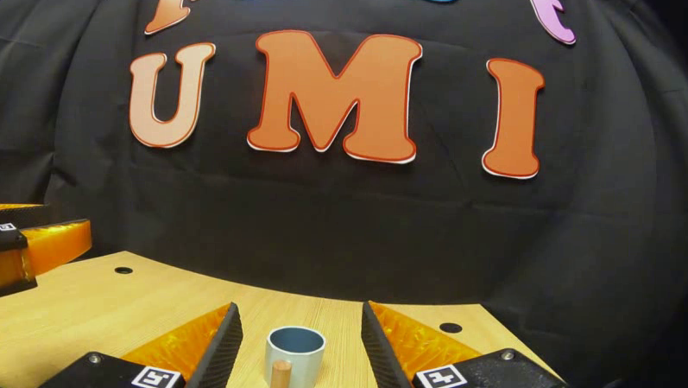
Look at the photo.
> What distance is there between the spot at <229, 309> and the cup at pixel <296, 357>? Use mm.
202
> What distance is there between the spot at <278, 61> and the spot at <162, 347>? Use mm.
572
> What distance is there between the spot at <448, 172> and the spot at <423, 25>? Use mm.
365
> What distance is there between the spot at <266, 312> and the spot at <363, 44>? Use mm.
655
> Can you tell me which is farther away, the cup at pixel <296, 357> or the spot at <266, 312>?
spot at <266, 312>
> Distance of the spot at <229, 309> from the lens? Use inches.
5.0
